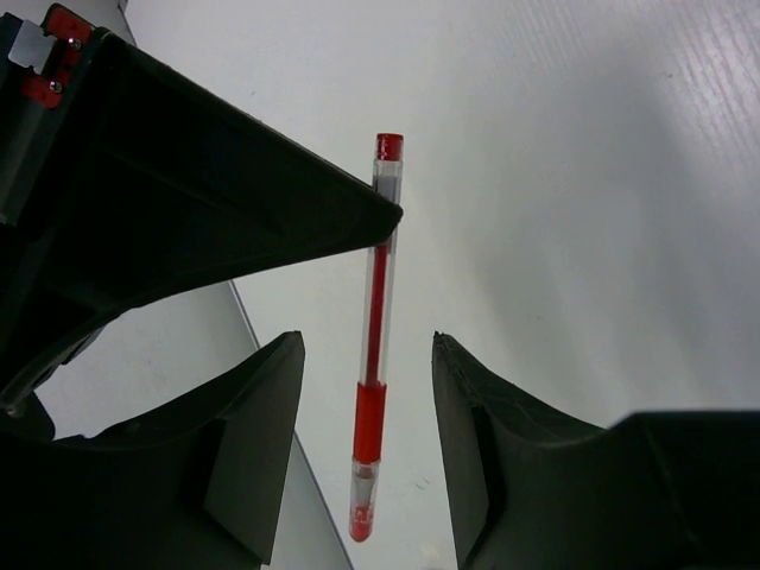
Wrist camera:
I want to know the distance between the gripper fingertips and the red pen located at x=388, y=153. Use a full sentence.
The straight-line distance between the gripper tips and the red pen located at x=388, y=153 is 6.0 centimetres.
